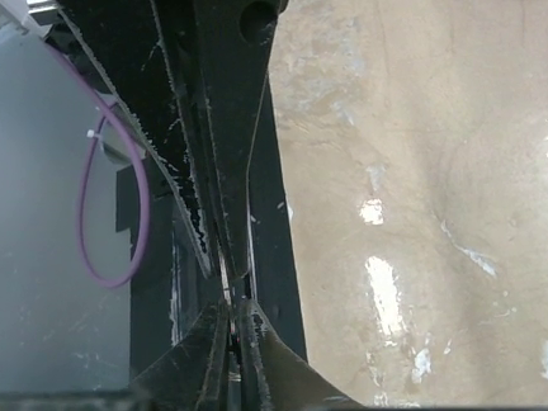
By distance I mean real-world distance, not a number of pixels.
range point [381, 293] to point [29, 189]: 41.4cm.
distance camera to point [94, 39]: 9.9cm.
point [110, 340] z-depth: 40.5cm.
point [381, 293] z-depth: 32.3cm.
camera range gap point [62, 259] over point [332, 182]: 10.1cm.
